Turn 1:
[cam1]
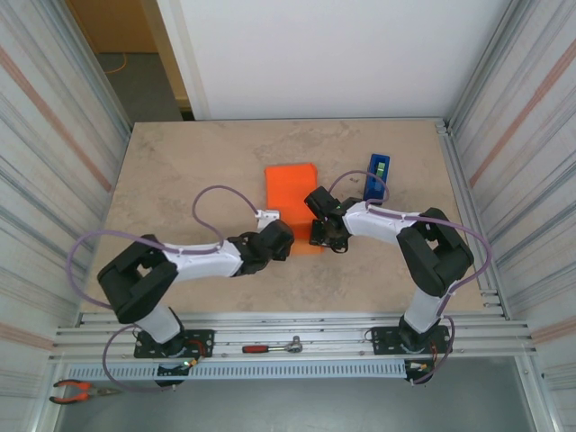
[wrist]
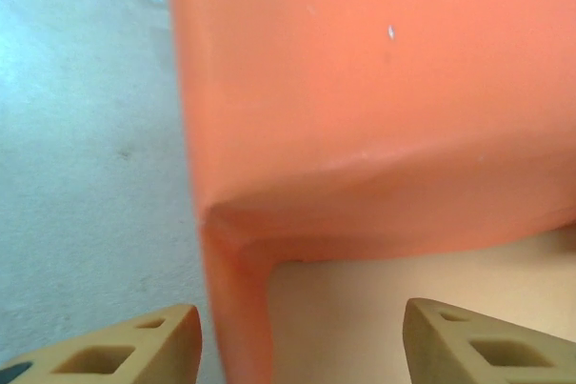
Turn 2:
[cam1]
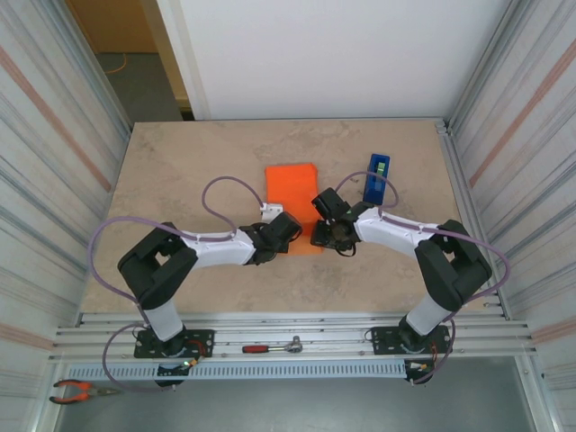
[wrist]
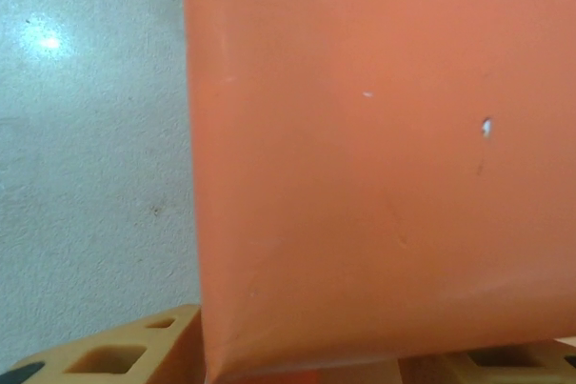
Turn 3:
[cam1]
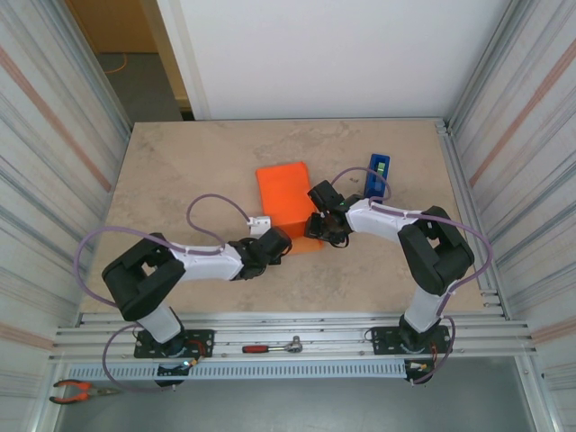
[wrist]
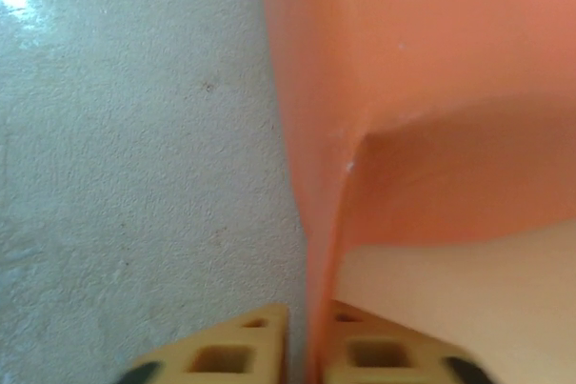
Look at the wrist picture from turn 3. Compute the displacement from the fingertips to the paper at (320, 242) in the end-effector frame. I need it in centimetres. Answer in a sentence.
Using the gripper's own axes, the move from the fingertips to the paper at (320, 242) is 0.6 cm right, 0.9 cm up and 1.9 cm forward.
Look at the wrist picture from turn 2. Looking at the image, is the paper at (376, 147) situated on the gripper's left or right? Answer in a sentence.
Compared with the jaws, the paper at (376, 147) is off to the right.
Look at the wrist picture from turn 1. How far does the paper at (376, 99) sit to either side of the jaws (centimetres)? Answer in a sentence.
The off-center distance of the paper at (376, 99) from the gripper centerline is 1.4 cm right.
